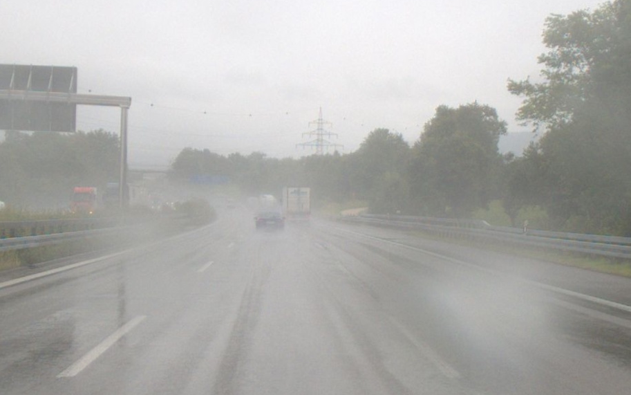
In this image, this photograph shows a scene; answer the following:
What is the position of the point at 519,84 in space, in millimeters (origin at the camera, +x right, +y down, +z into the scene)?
(13201, -6948, 72452)

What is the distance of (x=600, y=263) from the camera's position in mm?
32050

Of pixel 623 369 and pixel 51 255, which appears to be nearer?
pixel 623 369

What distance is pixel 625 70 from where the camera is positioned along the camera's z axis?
6078 cm

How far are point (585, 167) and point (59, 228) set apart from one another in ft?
151

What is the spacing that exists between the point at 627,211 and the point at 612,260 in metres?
15.6

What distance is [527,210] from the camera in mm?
42829

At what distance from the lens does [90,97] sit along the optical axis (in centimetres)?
6622

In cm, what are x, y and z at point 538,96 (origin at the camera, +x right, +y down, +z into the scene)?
(1510, -651, 7595)

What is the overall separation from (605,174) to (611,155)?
158 cm

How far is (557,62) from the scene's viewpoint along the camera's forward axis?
239 feet

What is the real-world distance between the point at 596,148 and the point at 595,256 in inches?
1688

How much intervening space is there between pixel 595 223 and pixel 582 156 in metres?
20.8

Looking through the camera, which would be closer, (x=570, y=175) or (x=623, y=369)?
(x=623, y=369)

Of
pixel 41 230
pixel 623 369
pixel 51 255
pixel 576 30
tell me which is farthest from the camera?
pixel 576 30

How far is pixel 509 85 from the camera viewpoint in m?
72.9

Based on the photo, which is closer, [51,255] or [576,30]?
[51,255]

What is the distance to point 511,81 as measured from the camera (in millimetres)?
72490

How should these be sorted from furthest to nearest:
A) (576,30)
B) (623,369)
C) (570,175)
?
1. (570,175)
2. (576,30)
3. (623,369)

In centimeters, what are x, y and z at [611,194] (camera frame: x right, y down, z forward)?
(1952, -20, 7374)

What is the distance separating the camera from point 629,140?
66.0m

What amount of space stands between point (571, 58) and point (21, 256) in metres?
50.7

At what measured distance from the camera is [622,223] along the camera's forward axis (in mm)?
47125
